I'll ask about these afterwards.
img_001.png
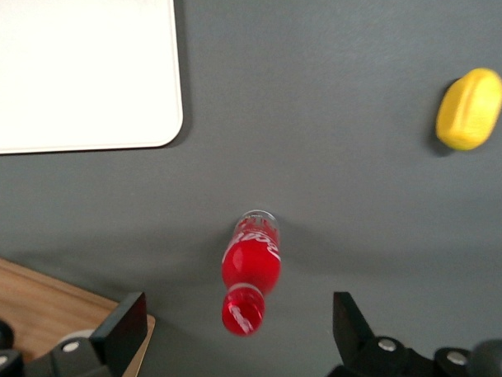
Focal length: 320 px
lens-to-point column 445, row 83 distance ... 34 centimeters
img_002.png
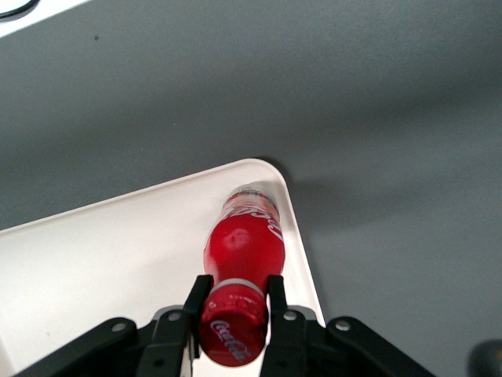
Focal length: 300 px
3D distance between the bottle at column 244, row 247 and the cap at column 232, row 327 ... 6 centimeters
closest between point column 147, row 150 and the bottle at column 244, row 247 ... the bottle at column 244, row 247
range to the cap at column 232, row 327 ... 12 centimeters
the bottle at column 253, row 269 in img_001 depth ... 26 centimeters
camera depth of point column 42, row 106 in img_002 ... 29 centimeters
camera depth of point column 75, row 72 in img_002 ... 28 centimeters
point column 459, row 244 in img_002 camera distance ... 29 centimeters
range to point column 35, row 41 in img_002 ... 28 centimeters
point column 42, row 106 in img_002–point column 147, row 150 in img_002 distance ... 11 centimeters
